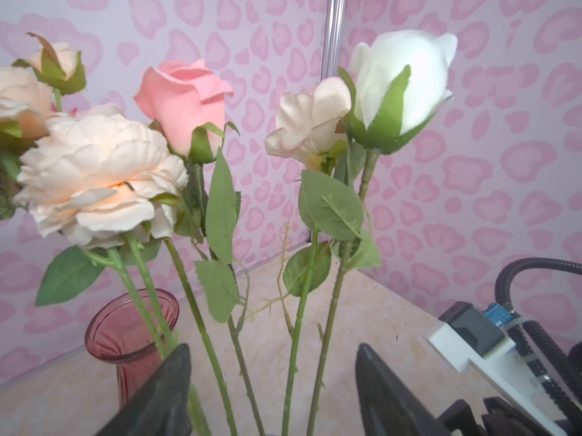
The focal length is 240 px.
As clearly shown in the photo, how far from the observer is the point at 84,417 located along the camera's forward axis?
364 millimetres

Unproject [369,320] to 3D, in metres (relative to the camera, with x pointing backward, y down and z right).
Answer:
(-0.590, 0.226, 0.179)

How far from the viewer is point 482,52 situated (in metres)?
0.496

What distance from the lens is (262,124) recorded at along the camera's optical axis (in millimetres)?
631

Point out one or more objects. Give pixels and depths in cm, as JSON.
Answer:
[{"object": "white rose", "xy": [403, 79], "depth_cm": 12.4}]

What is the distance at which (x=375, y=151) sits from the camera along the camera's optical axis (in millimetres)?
152

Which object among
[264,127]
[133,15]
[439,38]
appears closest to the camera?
[439,38]

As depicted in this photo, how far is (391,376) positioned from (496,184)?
605 mm

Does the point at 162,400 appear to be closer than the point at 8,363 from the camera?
Yes

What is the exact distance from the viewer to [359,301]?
641 millimetres

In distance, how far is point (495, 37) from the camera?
1.572 ft

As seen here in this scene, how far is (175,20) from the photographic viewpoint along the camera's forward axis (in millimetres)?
434

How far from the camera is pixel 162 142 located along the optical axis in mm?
132

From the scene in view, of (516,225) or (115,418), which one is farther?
(516,225)

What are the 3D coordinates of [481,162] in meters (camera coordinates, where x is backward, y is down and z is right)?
(-0.539, -0.107, 0.389)

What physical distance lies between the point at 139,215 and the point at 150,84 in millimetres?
76

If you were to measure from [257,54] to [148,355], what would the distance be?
1.935ft

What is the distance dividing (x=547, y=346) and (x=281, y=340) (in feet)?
1.359
